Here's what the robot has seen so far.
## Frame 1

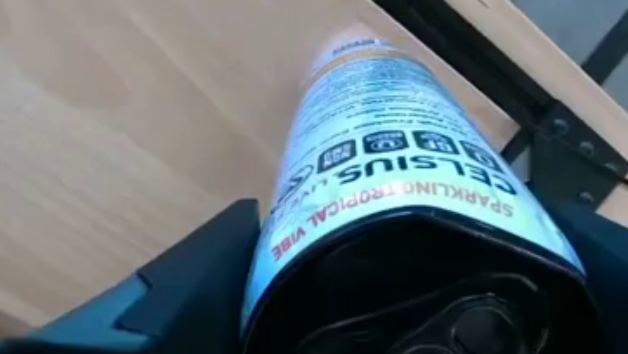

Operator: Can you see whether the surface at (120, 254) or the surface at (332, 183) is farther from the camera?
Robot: The surface at (120, 254).
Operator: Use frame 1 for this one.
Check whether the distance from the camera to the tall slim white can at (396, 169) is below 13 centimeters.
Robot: Yes.
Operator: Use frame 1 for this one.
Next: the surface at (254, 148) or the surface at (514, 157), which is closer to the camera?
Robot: The surface at (254, 148).
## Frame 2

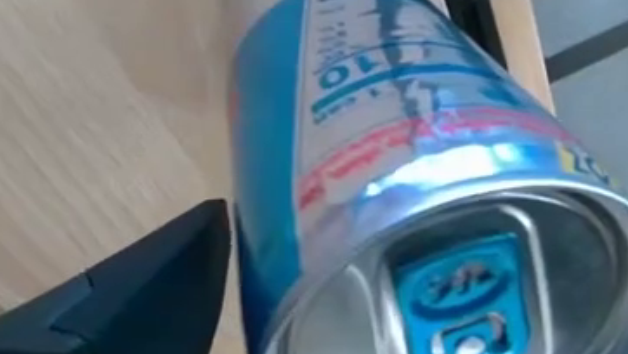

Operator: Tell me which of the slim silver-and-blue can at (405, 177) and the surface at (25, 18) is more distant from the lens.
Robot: The surface at (25, 18).
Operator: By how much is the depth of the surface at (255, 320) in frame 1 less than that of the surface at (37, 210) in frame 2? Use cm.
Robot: 13.1 centimeters.
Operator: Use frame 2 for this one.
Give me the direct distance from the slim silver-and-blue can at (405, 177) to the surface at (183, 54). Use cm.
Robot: About 13.6 centimeters.
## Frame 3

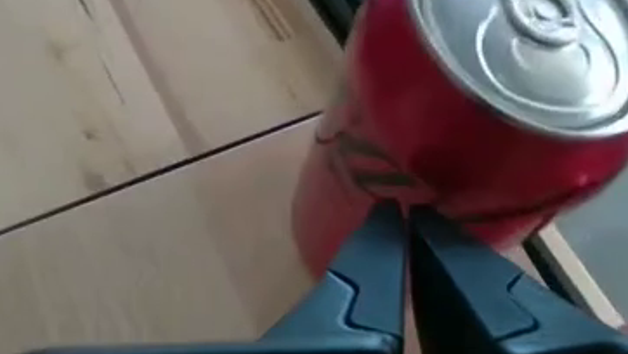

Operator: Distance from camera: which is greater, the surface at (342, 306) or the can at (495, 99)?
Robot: The can at (495, 99).
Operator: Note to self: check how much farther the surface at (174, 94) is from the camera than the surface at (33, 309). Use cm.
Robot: About 8.8 centimeters.
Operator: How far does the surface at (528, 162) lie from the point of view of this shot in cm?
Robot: About 9.5 centimeters.
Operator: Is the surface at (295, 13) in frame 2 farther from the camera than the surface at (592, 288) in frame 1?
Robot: Yes.
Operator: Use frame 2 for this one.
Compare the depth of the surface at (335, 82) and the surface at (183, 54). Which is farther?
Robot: The surface at (183, 54).
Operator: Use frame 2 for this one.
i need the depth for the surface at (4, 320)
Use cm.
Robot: About 6.5 centimeters.
